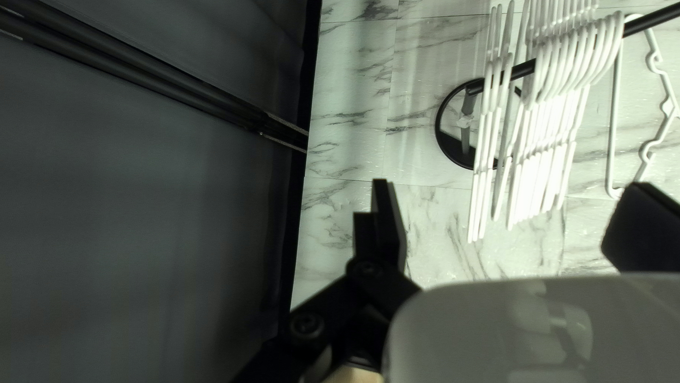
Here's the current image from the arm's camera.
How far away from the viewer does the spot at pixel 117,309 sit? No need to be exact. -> 0.51 meters.
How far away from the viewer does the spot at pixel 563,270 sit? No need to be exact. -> 0.62 meters.
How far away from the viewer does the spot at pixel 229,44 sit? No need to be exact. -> 0.69 meters.
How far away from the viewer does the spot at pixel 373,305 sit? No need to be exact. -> 0.10 meters.
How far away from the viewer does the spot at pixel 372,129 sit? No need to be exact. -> 0.73 meters.
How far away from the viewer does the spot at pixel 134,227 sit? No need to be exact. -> 0.53 meters.
